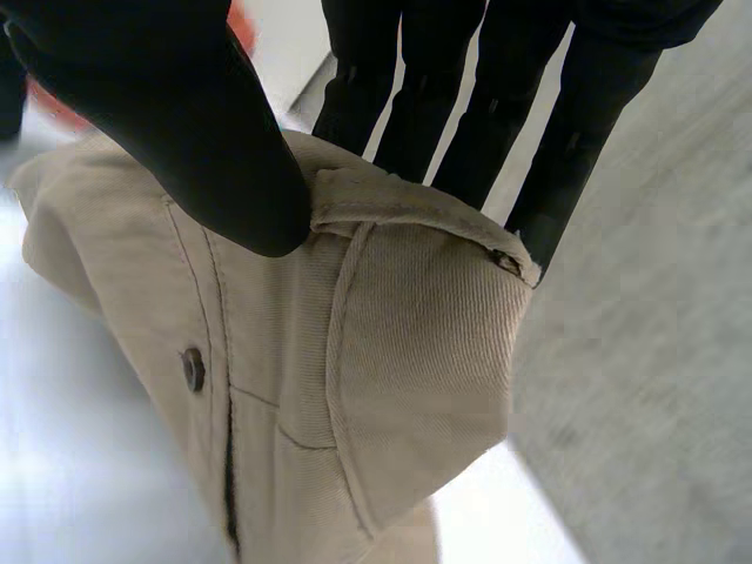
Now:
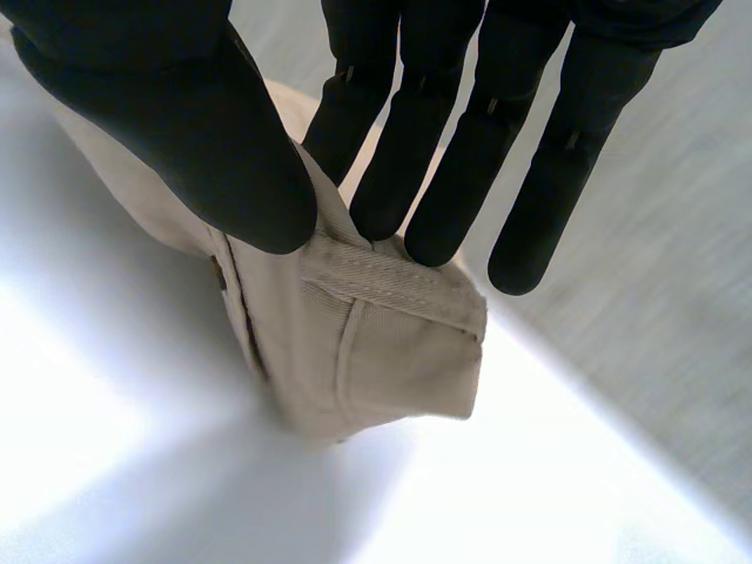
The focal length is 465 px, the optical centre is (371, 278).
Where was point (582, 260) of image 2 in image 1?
[593, 411]
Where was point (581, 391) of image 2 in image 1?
[567, 537]
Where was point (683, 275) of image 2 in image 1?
[688, 456]
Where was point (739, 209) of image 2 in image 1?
out of view
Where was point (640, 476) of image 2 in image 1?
out of view
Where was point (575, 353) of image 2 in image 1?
[569, 497]
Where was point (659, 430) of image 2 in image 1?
out of view
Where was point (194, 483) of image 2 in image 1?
out of view
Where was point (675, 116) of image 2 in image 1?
[708, 303]
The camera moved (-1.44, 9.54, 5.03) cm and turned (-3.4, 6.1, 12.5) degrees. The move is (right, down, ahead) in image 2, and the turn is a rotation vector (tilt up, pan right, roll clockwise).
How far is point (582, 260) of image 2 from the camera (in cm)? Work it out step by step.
Match in image 1: (593, 411)
Lens distortion: small
Corrected for the turn = (593, 411) rotated by (3.4, -6.1, -12.5) degrees = (552, 334)
Shift in y = 334 − 260 = 74 px
Pixels from centre = 334 − 278 = 56 px
Depth = (focal length × move down − pixels from centre × move ahead) / shift = (465 × 9.54 − 56 × 5.03) / 74 = (4436.1 − 281.68) / 74 = 4154.42 / 74 = 56.1 cm
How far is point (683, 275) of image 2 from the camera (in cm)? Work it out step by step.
Match in image 1: (688, 456)
Lens distortion: small
Corrected for the turn = (688, 456) rotated by (3.4, -6.1, -12.5) degrees = (641, 354)
Shift in y = 354 − 275 = 79 px
Pixels from centre = 354 − 278 = 76 px
Depth = (focal length × move down − pixels from centre × move ahead) / shift = (465 × 9.54 − 76 × 5.03) / 79 = (4436.1 − 382.28) / 79 = 4053.82 / 79 = 51.3 cm
